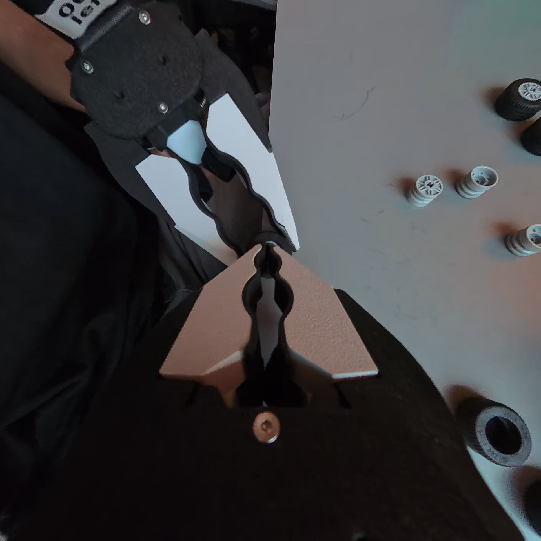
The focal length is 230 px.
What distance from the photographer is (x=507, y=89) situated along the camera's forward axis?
18.0 cm

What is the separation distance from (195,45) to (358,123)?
137mm

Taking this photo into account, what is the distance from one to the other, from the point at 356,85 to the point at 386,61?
1.60 inches

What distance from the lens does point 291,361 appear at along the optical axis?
69 millimetres

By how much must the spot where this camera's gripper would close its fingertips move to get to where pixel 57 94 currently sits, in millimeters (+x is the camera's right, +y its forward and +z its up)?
(-207, 69, 157)

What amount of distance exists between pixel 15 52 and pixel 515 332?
0.451 meters

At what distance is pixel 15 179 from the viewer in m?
0.168

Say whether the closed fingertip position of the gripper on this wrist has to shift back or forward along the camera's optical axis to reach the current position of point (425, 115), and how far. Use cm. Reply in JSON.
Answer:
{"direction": "forward", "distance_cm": 4.1}

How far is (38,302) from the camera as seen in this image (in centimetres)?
17.4

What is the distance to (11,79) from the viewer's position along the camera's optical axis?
0.632ft

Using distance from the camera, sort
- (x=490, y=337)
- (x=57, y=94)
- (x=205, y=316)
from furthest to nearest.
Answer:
(x=57, y=94)
(x=490, y=337)
(x=205, y=316)

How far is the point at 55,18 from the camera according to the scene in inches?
3.91

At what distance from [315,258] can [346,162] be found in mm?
87

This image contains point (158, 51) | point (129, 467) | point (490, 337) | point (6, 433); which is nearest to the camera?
point (129, 467)

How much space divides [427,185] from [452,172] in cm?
4.0

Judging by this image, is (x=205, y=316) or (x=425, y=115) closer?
(x=205, y=316)

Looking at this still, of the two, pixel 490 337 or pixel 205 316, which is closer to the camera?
pixel 205 316

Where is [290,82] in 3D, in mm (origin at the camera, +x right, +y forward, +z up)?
(19, 212, 175)

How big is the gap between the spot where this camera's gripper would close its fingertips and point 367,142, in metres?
0.129

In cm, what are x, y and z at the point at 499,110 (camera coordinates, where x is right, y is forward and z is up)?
(18.9, 18.7, 13.2)

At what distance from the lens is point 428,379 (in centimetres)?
6.3

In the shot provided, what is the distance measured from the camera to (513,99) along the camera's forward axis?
17.7 cm

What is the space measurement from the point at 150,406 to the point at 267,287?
0.367ft

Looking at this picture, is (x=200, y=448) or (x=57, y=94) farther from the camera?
(x=57, y=94)

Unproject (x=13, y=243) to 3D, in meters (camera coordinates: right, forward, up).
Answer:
(-0.184, 0.162, 0.019)

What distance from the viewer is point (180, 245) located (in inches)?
12.02

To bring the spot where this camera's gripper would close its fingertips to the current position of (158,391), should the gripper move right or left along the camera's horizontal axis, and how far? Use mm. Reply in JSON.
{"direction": "left", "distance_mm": 29}
